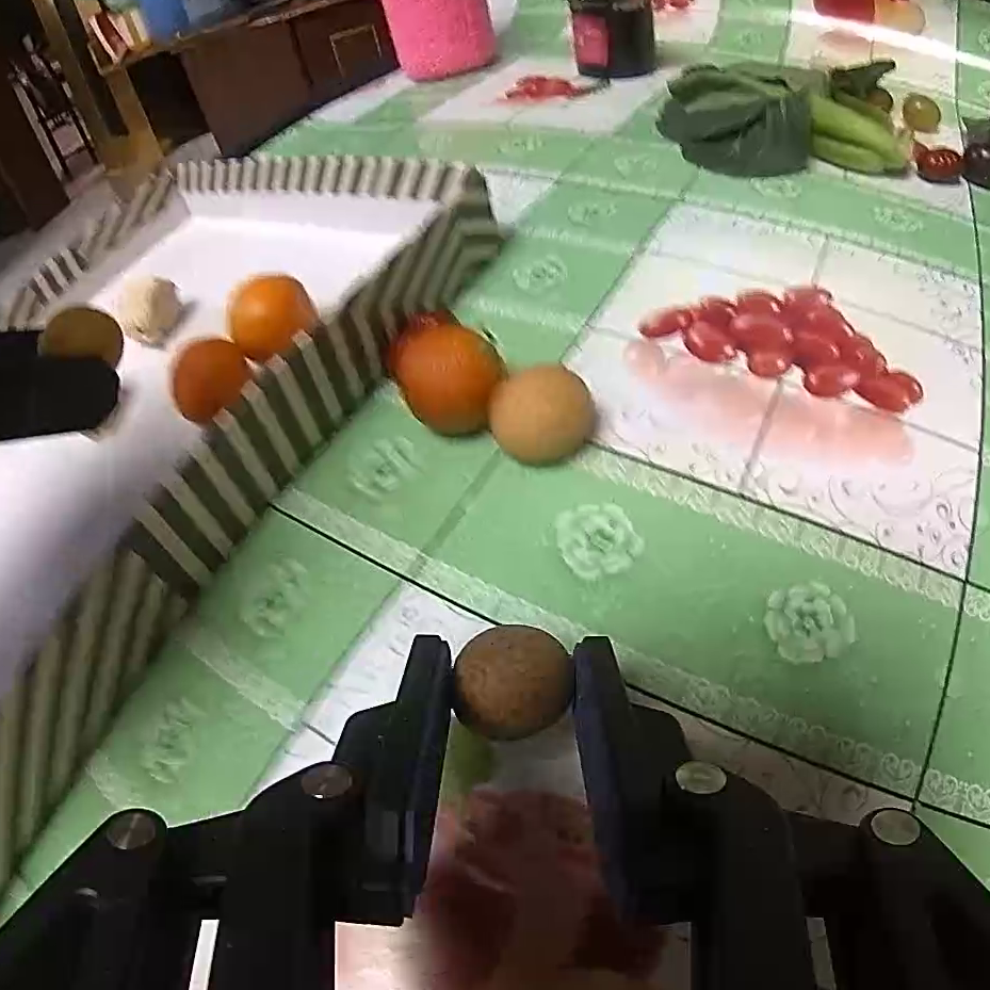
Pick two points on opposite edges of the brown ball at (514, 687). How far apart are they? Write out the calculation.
True size ≈ 2.1 cm
Opposite edges: (514, 625), (514, 740)
Size in the image = 740 - 625 = 115 px
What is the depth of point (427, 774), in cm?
8.3
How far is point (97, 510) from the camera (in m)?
0.20
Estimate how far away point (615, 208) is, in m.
0.26
